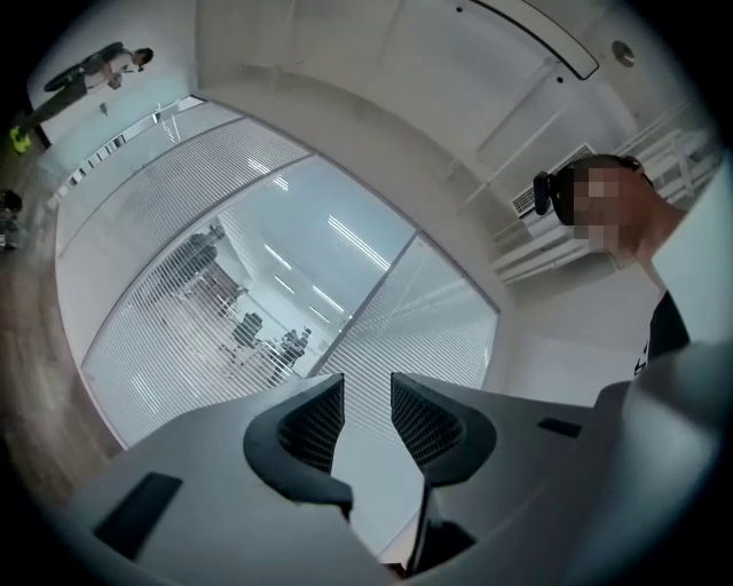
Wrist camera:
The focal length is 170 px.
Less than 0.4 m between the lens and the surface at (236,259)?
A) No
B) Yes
A)
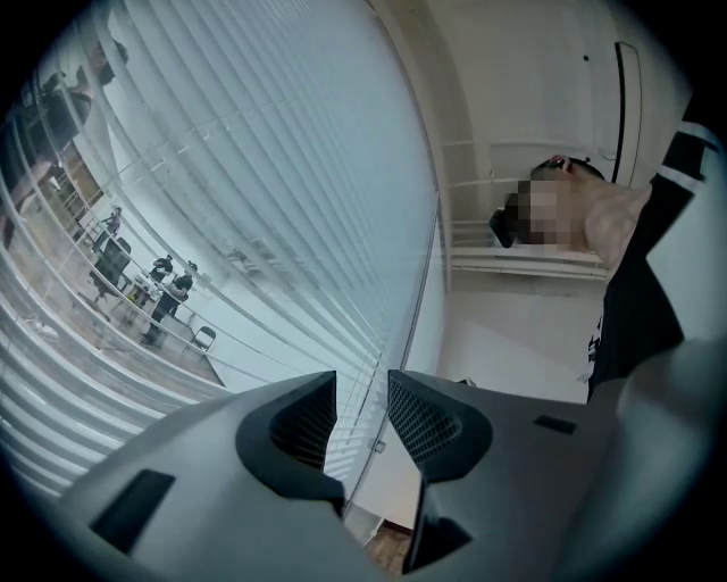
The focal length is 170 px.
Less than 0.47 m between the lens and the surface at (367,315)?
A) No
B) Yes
B)
